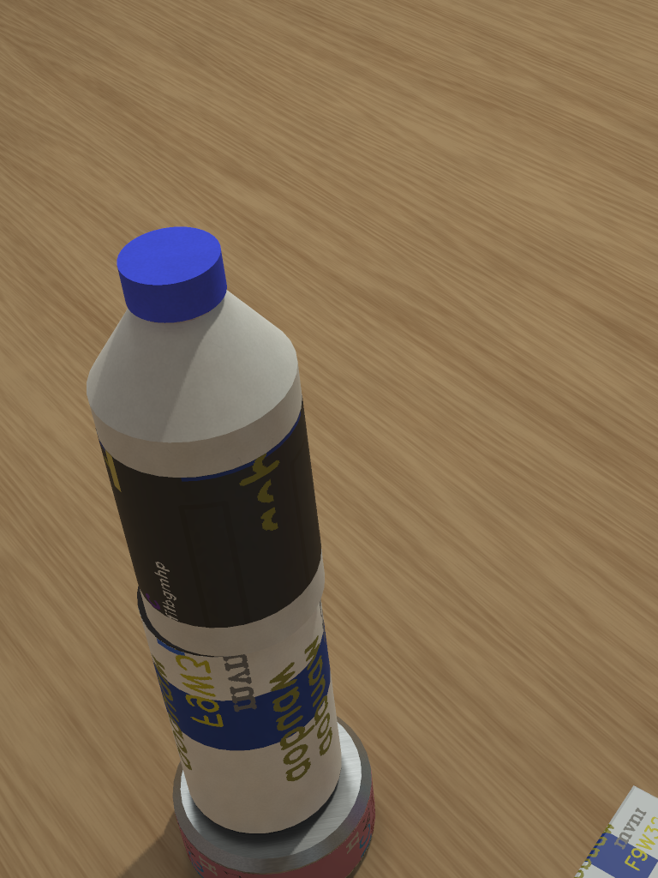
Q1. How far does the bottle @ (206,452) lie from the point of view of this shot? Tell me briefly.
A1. Roughly 369 millimeters from the viewpoint.

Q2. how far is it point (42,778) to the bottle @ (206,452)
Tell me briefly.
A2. Looks like 283 millimeters.

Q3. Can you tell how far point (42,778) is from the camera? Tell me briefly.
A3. The camera is 586 millimeters from point (42,778).

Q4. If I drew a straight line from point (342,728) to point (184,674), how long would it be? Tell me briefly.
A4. The distance is about 125 millimeters.

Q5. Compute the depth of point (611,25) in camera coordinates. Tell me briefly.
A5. Maybe 1137 millimeters.

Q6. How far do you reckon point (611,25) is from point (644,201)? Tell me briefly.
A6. Estimated: 302 millimeters.

